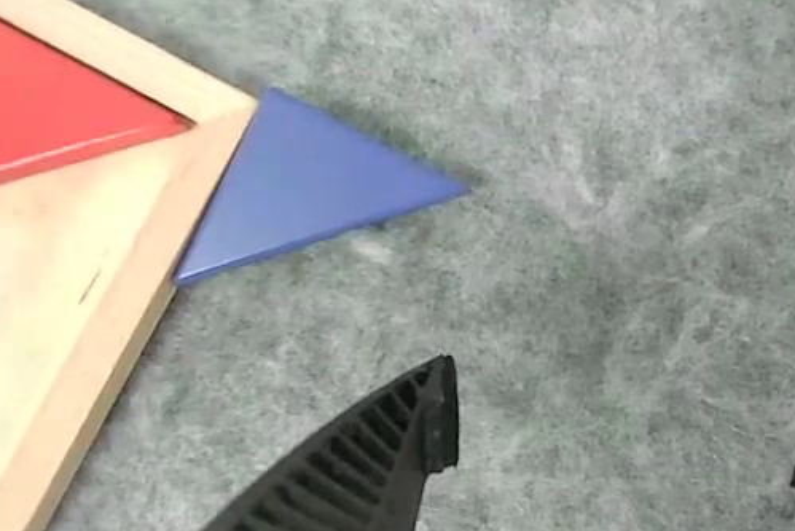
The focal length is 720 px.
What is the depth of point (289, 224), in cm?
16.2
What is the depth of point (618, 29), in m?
0.176
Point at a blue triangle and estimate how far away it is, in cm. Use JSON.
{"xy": [308, 188], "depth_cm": 16.3}
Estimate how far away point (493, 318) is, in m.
0.172
